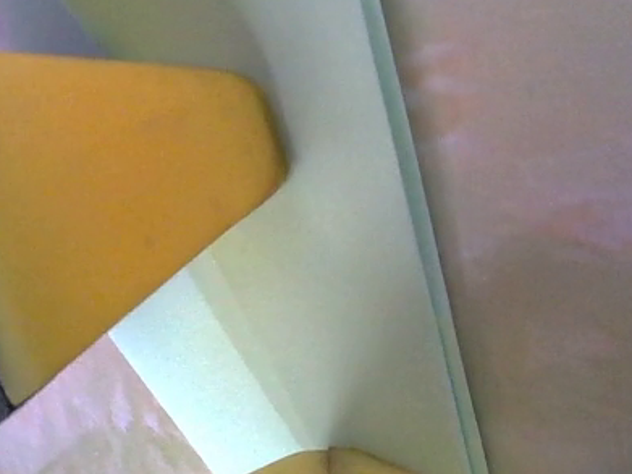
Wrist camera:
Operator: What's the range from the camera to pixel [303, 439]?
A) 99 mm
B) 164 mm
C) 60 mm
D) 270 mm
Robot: A
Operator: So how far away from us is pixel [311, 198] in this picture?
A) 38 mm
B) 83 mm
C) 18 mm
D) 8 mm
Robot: B
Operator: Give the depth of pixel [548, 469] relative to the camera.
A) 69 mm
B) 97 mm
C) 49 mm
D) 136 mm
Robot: A
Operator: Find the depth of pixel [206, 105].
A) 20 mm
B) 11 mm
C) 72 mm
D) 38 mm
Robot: C
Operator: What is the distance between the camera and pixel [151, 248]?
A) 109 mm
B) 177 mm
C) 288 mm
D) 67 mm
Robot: D
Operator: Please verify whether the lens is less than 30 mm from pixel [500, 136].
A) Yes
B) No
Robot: B
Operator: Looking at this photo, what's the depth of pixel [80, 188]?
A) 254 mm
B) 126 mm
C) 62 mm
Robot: C
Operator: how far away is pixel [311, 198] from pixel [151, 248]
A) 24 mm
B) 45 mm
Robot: A
